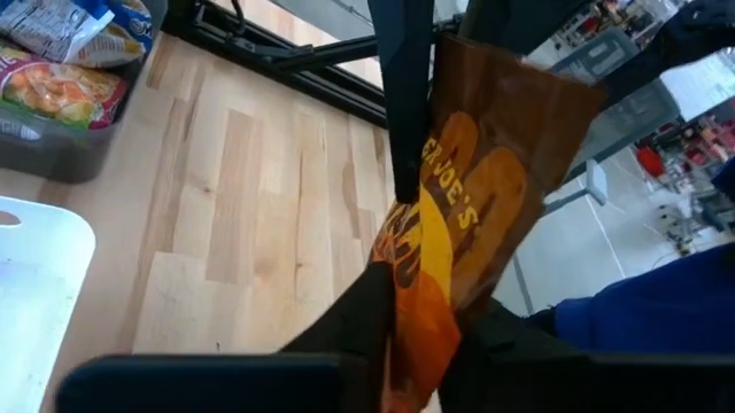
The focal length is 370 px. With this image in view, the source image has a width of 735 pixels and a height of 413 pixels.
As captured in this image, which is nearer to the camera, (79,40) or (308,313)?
(79,40)

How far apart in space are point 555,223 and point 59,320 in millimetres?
3236

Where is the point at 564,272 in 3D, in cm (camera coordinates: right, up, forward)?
(140.4, -45.4, 268.4)

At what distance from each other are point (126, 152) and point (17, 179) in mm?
81

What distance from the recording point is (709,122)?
4.66 meters

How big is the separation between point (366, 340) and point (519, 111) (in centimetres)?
4.6

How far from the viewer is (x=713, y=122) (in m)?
4.62

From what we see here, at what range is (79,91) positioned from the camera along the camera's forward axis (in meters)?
0.26

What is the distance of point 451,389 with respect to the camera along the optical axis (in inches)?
3.06

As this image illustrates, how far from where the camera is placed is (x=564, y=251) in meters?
2.85

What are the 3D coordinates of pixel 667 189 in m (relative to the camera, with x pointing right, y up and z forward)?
(4.019, 0.273, 4.980)

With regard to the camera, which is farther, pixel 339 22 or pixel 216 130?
pixel 339 22

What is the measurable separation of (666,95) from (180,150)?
70.95 inches

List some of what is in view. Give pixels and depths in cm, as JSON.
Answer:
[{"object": "bag", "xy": [482, 172], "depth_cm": 6.9}]

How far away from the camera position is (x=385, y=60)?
0.09 m

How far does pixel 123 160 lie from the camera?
33.8 centimetres

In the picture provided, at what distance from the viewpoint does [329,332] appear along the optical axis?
0.213 feet

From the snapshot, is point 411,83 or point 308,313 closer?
point 411,83
